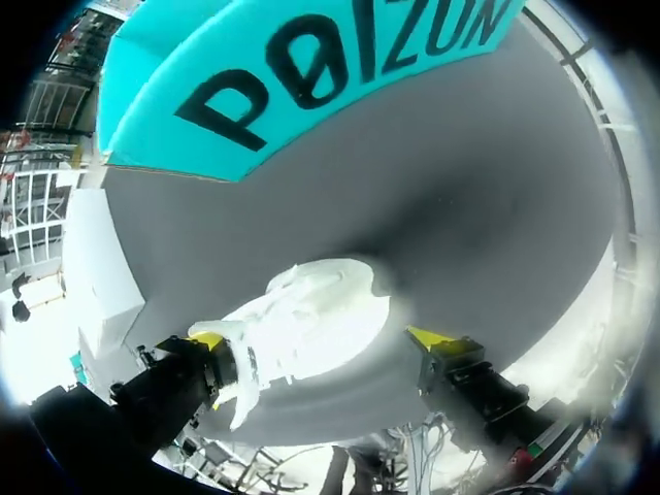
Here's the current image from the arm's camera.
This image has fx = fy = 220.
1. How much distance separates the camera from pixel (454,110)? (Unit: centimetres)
16.1
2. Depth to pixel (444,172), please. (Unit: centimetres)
17.7
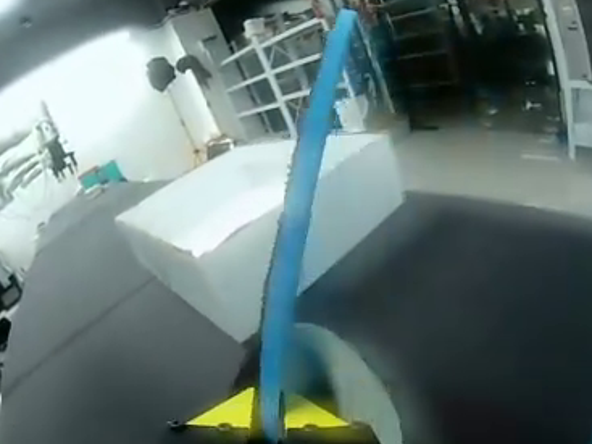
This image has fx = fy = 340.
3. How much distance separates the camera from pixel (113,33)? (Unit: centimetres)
373.5
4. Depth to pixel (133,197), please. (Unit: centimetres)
130.8
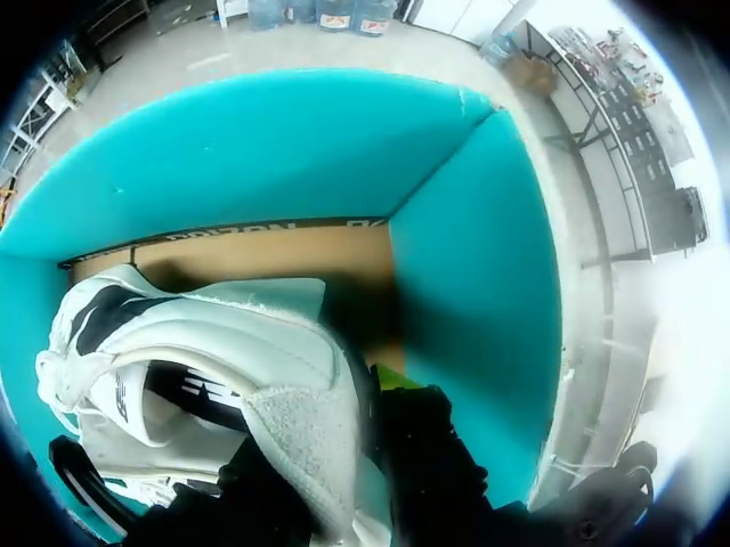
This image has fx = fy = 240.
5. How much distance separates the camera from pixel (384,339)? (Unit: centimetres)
19.8
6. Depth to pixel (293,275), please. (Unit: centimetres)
18.8
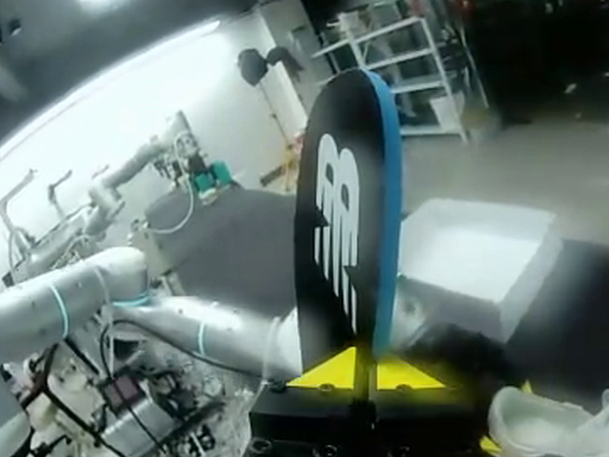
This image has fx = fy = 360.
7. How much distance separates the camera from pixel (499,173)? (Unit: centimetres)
256.5
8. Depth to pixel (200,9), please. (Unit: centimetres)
411.2
